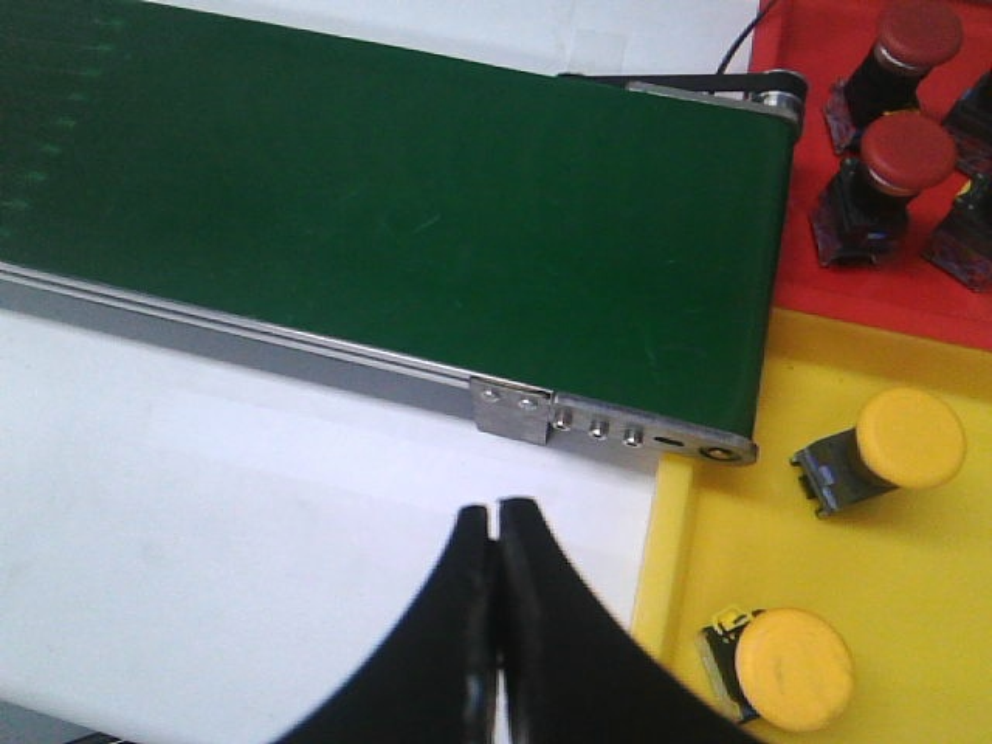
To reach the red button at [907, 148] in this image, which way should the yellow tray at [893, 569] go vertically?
Up.

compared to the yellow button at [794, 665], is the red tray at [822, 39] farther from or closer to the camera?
Farther.

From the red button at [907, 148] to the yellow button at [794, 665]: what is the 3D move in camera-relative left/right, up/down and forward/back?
Left 0.075 metres, then down 0.189 metres, then back 0.069 metres.

